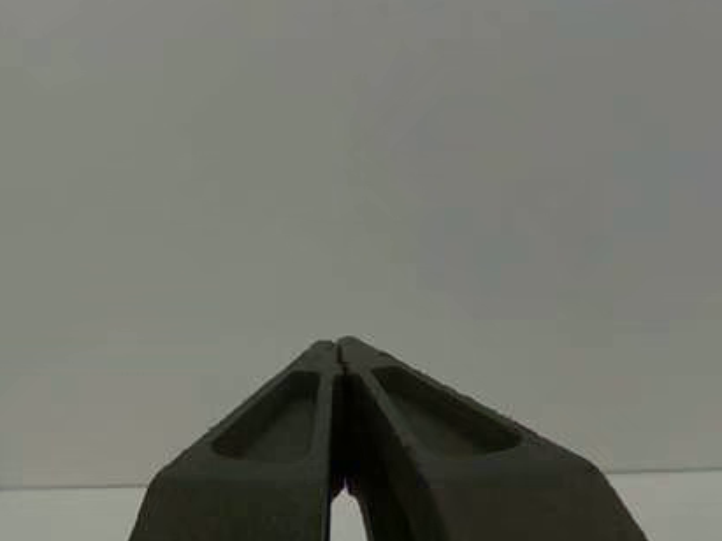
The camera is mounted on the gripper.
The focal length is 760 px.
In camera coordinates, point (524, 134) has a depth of 522 mm.
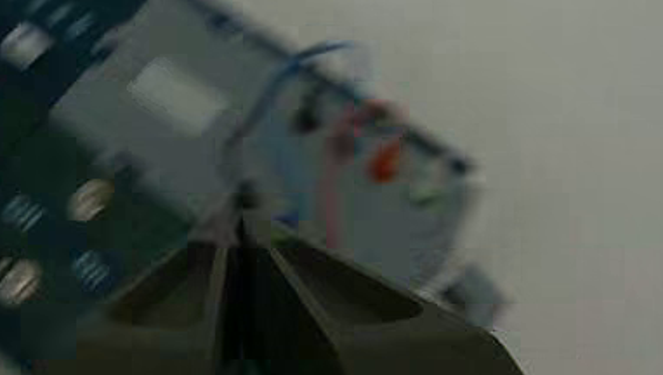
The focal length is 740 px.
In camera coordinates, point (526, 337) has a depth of 444 mm.
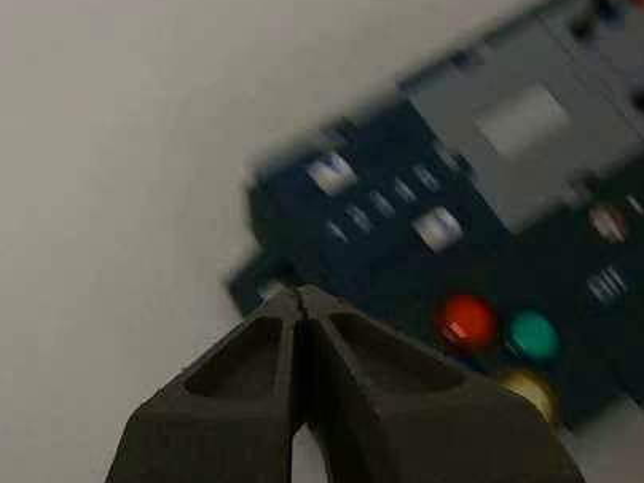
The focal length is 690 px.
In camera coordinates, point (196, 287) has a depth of 430 mm.
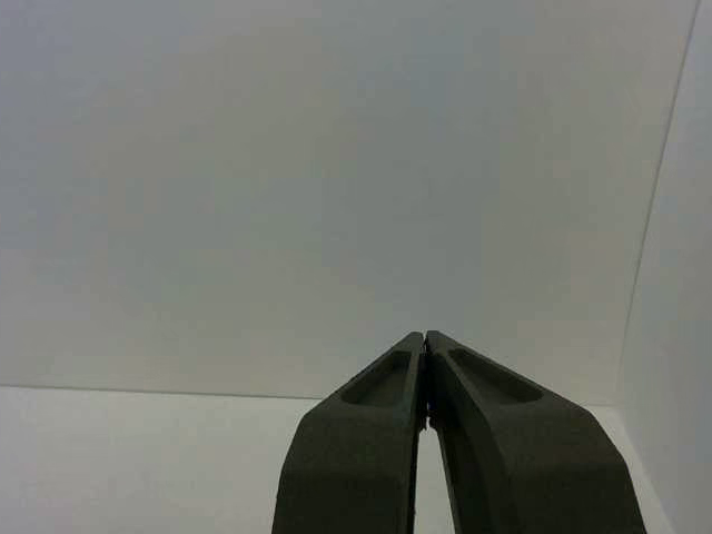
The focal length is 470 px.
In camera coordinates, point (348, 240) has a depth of 580 mm.
